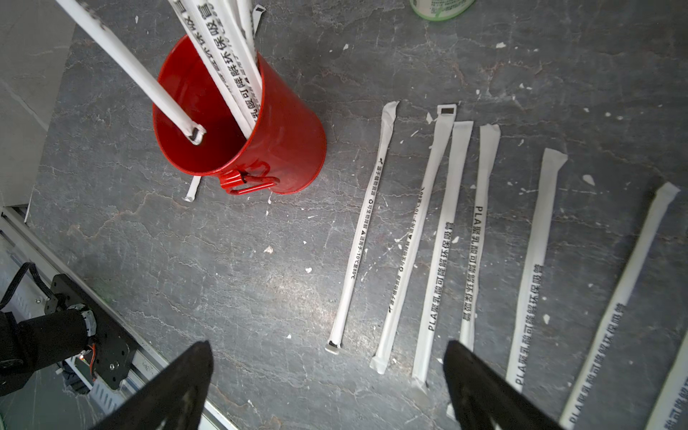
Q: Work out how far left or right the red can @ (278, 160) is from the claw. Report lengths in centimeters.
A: 4.1 centimeters left
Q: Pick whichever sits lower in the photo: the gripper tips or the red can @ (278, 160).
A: the gripper tips
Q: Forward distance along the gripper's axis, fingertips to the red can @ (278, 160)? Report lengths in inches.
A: about 4.6 inches
